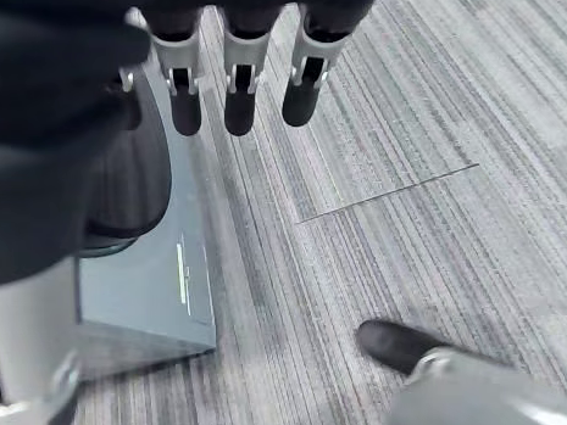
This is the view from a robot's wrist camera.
Input: Tell me how far into the scene the spot at pixel <35, 178> sits, measured from the camera.
Output: 55 millimetres
Input: Is the spot at pixel <144, 51> less than 40 millimetres from the camera?
Output: no
Input: Which one's further back, the spot at pixel <344, 110> or the spot at pixel <281, 334>?
Output: the spot at pixel <344, 110>
Input: Depth estimate for the spot at pixel <194, 110>, please.
Output: 179 millimetres
Input: How far is the spot at pixel <450, 21> from me, looking through this camera?
Output: 730 millimetres
Input: What's the depth of the spot at pixel <554, 297> in this frame?
Output: 511 millimetres
